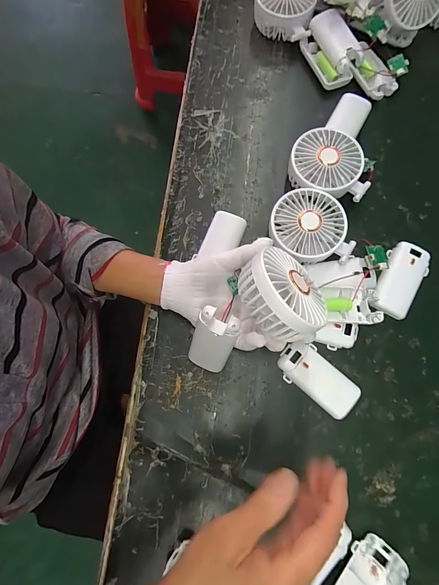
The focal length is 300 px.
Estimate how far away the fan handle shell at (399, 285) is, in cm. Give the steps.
Edge pixels: (417, 245), (383, 313)
Real size ≈ 9.1 cm
Size in pixels = √((417 - 383)² + (313 - 245)²) = 76 px
Depth = focal length · real size / size in pixels = 300 · 9.1 / 76 = 35.9 cm
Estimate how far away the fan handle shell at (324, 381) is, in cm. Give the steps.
Edge pixels: (283, 350), (355, 405)
Real size ≈ 10.3 cm
Size in pixels = √((355 - 283)² + (405 - 350)²) = 91 px
Depth = focal length · real size / size in pixels = 300 · 10.3 / 91 = 34.0 cm
